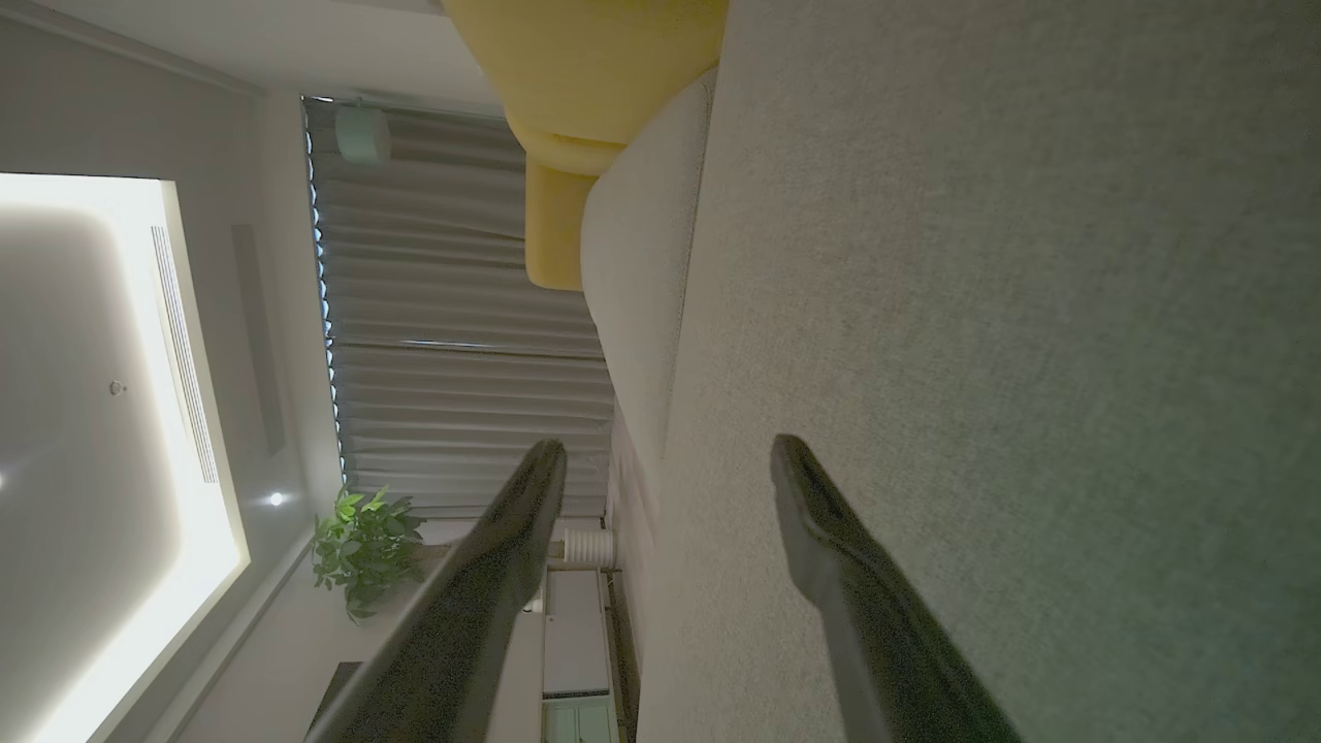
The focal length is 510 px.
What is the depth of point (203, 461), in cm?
278.0
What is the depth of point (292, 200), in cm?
324.0
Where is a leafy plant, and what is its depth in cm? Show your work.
Position in the image: (367, 546)
Endpoints: (366, 496), (366, 617)
Apparent span = 617 − 496 = 121 px
Real span ≈ 77.6 cm
Depth = focal length × real span ÷ apparent span = 510 × 77.6 ÷ 121 = 327.1 cm
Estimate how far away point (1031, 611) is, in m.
0.11
